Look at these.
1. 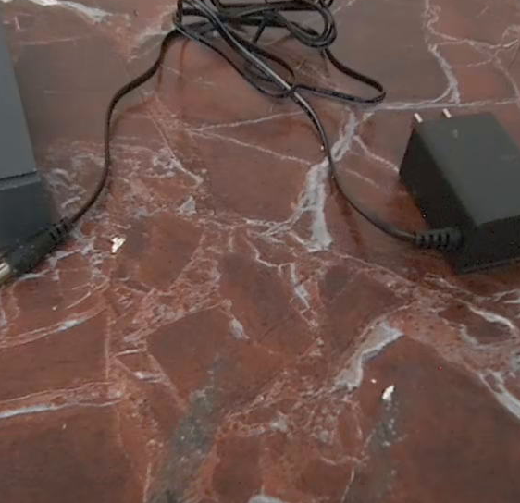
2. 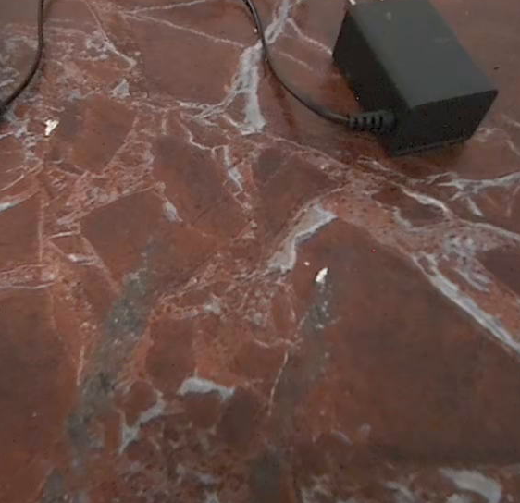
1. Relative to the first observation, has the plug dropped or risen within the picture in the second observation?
Risen.
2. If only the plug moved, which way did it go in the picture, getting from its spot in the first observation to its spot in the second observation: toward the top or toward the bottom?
Toward the top.
